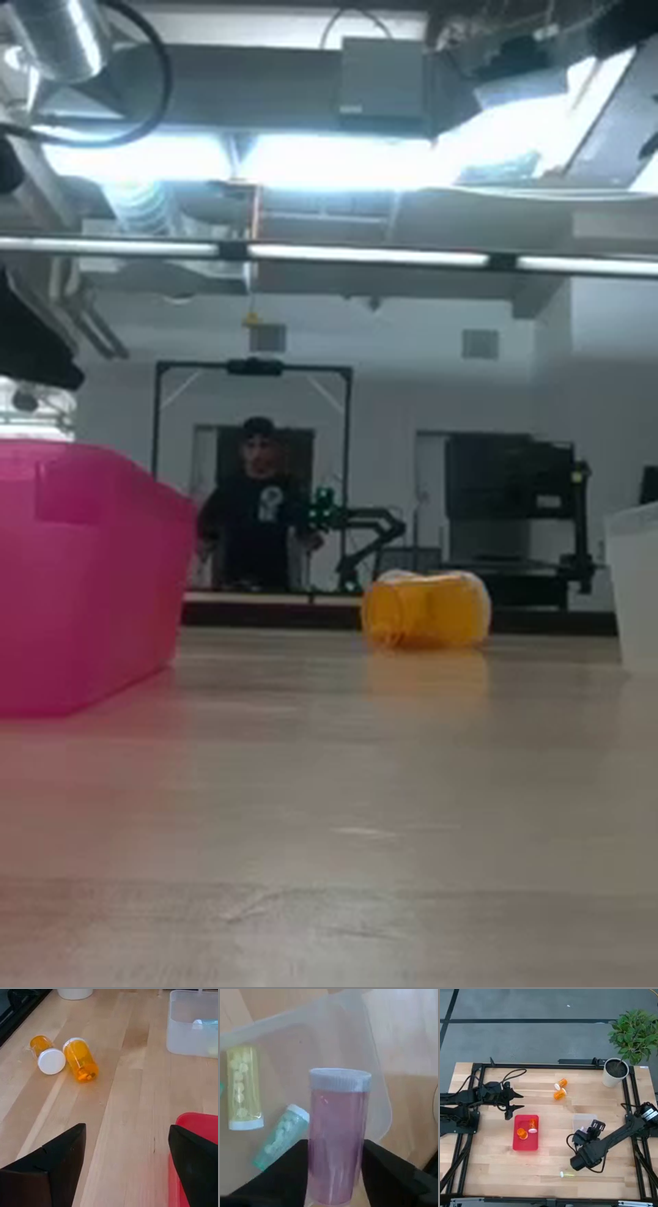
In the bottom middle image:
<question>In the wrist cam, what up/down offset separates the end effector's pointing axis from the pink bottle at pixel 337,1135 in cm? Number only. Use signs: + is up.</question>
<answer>1.5</answer>
